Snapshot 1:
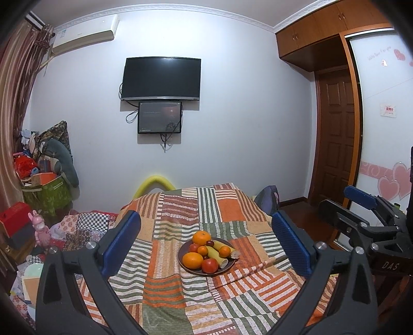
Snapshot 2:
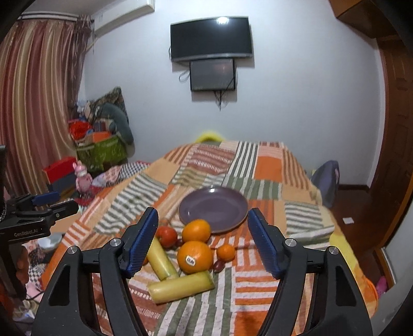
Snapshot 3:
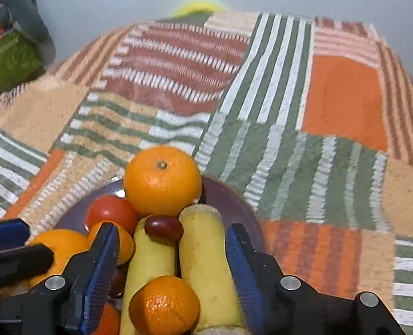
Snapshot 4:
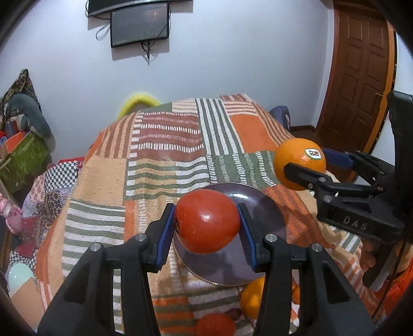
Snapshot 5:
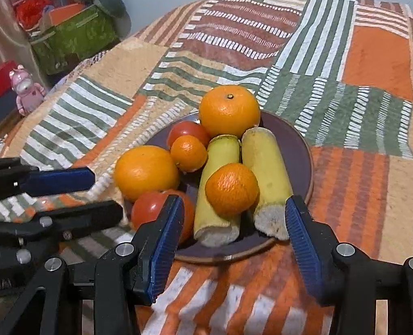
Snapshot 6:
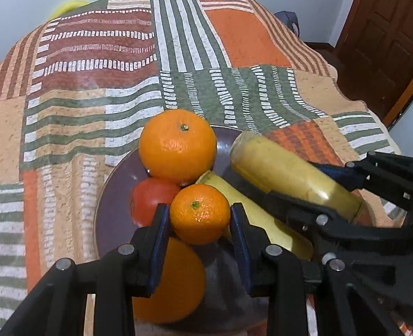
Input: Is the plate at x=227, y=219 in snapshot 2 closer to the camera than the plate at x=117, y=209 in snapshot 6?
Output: No
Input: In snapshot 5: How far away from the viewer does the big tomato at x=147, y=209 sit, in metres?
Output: 0.19 meters
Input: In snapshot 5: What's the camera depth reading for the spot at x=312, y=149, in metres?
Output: 0.25 meters
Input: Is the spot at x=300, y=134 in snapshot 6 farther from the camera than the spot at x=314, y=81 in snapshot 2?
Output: No
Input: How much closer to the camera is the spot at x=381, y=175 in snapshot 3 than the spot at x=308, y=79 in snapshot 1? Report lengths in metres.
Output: 1.46 meters
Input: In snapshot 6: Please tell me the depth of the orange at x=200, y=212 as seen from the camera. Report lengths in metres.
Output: 0.10 meters
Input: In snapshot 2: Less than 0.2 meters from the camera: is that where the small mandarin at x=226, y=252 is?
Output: No
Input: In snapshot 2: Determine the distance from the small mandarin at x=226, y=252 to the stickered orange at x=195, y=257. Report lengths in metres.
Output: 0.06 meters
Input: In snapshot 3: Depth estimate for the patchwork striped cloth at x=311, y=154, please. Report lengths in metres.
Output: 0.28 meters
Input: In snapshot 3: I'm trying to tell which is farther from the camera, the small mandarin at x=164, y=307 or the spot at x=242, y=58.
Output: The spot at x=242, y=58
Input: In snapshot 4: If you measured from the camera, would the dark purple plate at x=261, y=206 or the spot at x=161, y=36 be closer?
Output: The dark purple plate at x=261, y=206
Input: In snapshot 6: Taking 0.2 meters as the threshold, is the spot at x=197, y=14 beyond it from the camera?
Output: Yes
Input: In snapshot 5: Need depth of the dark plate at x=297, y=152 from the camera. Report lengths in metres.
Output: 0.23 meters
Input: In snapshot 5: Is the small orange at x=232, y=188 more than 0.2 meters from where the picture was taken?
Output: No
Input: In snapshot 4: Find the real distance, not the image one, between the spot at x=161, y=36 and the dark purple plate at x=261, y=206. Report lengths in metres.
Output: 1.08 meters
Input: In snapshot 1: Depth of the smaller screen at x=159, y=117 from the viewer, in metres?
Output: 1.28 meters
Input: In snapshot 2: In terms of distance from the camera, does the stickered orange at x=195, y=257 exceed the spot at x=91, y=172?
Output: No
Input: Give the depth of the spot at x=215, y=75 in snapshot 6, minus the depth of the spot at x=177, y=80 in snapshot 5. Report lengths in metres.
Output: -0.10 meters
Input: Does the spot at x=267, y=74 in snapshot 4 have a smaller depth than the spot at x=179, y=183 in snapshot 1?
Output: Yes
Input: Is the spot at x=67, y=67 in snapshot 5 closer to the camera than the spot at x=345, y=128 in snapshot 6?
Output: No
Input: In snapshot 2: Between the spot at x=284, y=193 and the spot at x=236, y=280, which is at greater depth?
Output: The spot at x=284, y=193
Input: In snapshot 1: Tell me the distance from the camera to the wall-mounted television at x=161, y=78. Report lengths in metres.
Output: 1.22 meters
